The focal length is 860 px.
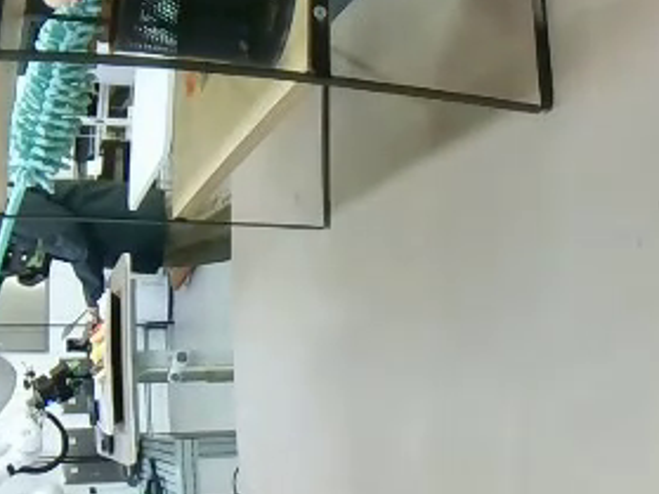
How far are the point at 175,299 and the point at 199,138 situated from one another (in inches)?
211.05

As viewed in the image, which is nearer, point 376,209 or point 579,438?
point 579,438

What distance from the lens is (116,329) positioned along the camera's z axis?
240.2cm

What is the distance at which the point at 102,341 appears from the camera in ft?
8.270

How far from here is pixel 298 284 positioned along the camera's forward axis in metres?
0.970

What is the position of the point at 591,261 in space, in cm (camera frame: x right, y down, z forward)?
(15.1, 0.8, 47.6)

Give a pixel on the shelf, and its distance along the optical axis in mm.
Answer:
(268, 3), 512 mm

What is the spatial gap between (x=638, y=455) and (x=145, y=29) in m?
0.377

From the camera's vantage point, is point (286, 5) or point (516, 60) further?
point (516, 60)

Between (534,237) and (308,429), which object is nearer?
(534,237)

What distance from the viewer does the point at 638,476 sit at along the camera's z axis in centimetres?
42.7

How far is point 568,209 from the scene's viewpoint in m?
0.498

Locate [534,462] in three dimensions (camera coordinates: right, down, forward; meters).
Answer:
(0.130, 0.139, 0.523)

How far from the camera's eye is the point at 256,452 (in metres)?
1.127

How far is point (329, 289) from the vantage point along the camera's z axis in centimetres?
87.7

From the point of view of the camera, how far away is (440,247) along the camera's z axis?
65.3 centimetres

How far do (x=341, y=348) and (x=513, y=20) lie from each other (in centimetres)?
39.8

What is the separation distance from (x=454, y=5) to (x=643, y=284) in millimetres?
307
